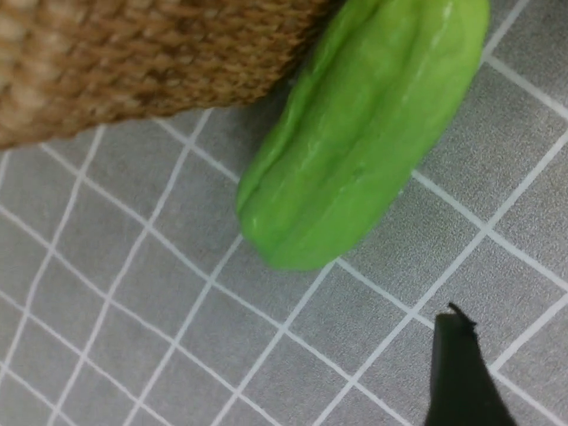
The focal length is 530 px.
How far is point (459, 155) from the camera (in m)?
0.191
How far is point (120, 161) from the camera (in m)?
0.242
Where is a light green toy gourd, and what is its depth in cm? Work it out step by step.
Pixel: (380, 89)
Edge pixels: (296, 84), (421, 157)
Apparent span = sqrt((421 - 296)**2 + (157 - 84)**2) = 145 px
Physical span ~ 4.5 cm
Depth = focal length * physical span / apparent span = 530 * 4.5 / 145 = 16.4 cm
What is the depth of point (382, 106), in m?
0.152
